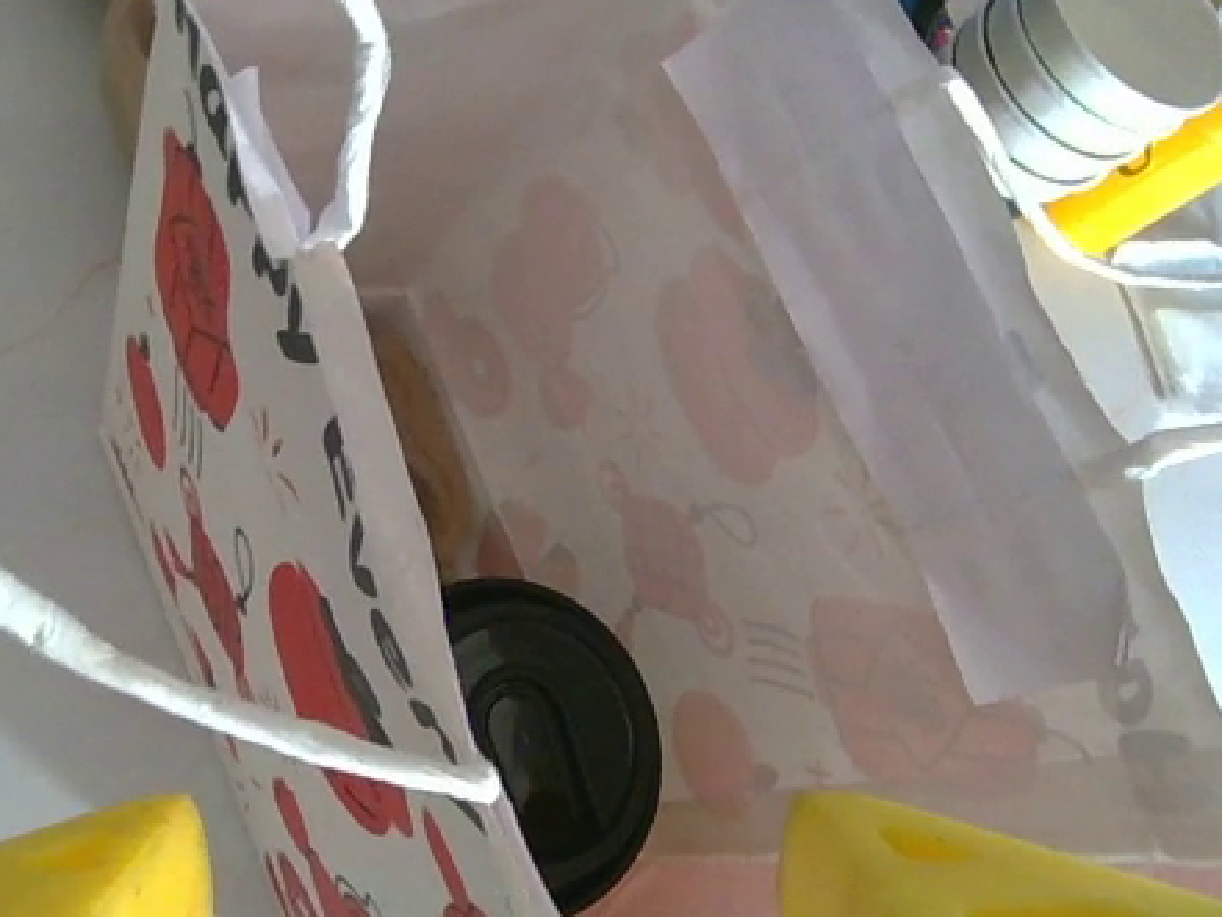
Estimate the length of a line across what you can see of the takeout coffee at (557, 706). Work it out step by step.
Physical size ~ 8.2 cm
Opposite edges: (497, 579), (633, 864)
Size in the image = sqrt((633 - 497)**2 + (864 - 579)**2) = 316 px
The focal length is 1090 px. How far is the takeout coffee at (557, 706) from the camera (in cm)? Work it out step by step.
Distance from the camera = focal length * physical size / size in the image = 1090 * 8.2 / 316 = 28.3 cm
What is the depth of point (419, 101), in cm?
26.7
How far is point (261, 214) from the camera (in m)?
0.16
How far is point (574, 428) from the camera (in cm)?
32.8
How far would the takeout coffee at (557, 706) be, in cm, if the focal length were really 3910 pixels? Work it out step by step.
Distance from the camera = focal length * physical size / size in the image = 3910 * 8.2 / 316 = 101.5 cm
